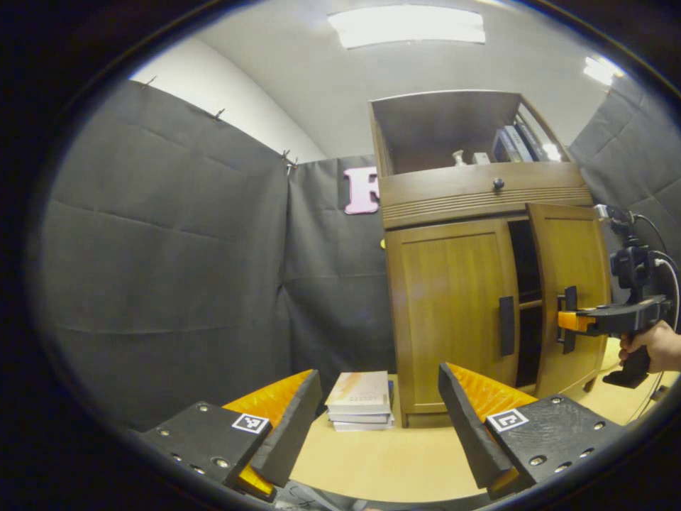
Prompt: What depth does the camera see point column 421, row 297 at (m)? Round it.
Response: around 0.45 m

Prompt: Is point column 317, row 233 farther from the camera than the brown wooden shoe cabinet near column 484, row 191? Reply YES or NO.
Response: YES

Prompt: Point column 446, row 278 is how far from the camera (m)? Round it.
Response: around 0.44 m

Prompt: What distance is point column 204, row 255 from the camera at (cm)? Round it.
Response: around 82 cm

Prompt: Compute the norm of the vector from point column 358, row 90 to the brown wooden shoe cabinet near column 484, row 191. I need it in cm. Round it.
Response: around 242 cm

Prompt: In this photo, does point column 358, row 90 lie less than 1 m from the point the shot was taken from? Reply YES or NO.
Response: NO

